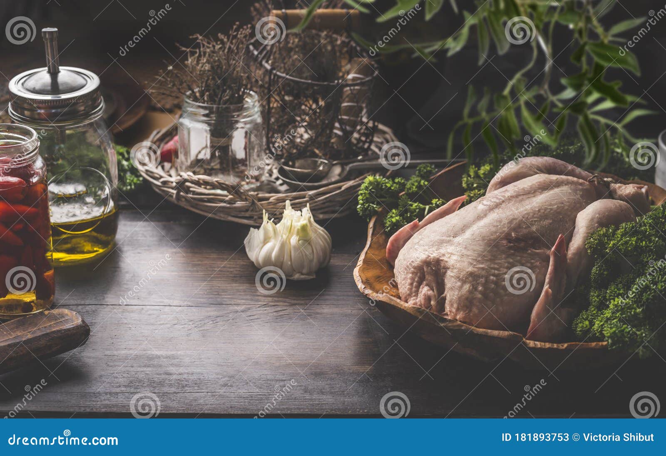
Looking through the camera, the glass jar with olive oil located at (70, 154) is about 80.1 cm away.
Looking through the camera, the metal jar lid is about 76.5 cm away.
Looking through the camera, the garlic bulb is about 80.8 cm away.
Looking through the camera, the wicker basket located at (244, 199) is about 84.0 cm away.
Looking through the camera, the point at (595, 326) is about 68.8 cm away.
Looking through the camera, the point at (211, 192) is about 84.8 cm away.
